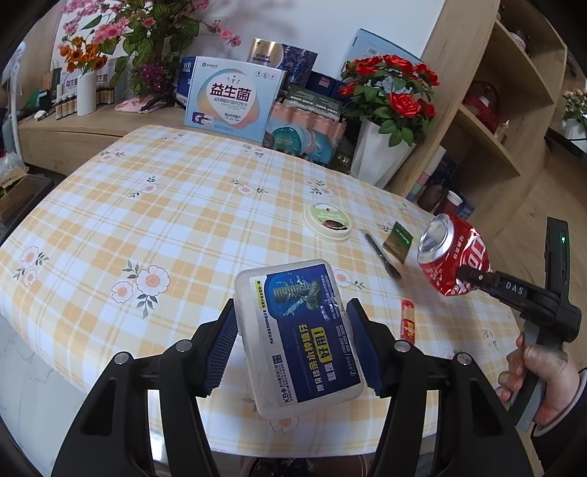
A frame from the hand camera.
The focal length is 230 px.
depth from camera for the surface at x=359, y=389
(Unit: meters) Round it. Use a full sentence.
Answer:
Seen from the camera, the surface at x=359, y=389 lies at a depth of 0.09 meters.
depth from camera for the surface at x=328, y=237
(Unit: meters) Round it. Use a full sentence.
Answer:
Seen from the camera, the surface at x=328, y=237 lies at a depth of 0.35 meters.
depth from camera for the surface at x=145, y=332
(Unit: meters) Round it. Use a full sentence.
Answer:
Seen from the camera, the surface at x=145, y=332 lies at a depth of 0.17 meters.
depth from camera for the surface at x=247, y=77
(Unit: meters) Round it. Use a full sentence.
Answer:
Seen from the camera, the surface at x=247, y=77 lies at a depth of 0.49 meters.
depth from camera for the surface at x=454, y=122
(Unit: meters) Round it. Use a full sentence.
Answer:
Seen from the camera, the surface at x=454, y=122 lies at a depth of 0.68 meters.
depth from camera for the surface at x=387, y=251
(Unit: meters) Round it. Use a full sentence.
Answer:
Seen from the camera, the surface at x=387, y=251 lies at a depth of 0.39 meters.
